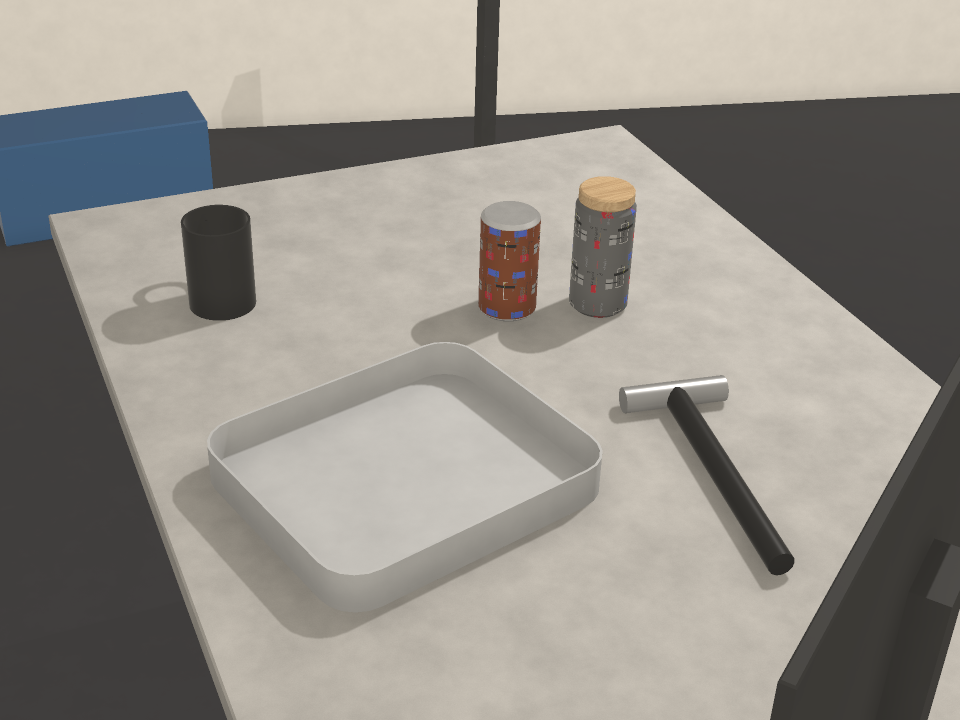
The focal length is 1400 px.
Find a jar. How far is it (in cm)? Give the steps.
Location: (602, 246)
Endpoints: (595, 317), (608, 177)
Size in the image = sqrt((608 - 595)**2 + (317 - 177)**2) = 141 px
Real size ~ 15.8 cm
Depth = focal length * real size / size in the image = 1400 * 15.8 / 141 = 156.9 cm
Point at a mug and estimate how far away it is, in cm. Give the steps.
Location: (219, 262)
Endpoints: (214, 205), (222, 319)
Size in the image = sqrt((222 - 214)**2 + (319 - 205)**2) = 114 px
Real size ~ 13.0 cm
Depth = focal length * real size / size in the image = 1400 * 13.0 / 114 = 159.6 cm
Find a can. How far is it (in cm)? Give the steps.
Location: (509, 260)
Endpoints: (507, 321), (511, 201)
Size in the image = sqrt((511 - 507)**2 + (321 - 201)**2) = 120 px
Real size ~ 13.4 cm
Depth = focal length * real size / size in the image = 1400 * 13.4 / 120 = 156.3 cm
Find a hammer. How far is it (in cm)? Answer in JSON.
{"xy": [713, 456], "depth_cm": 133.4}
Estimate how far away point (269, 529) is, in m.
1.232
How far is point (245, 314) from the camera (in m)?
1.572
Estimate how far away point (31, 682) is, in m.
2.075
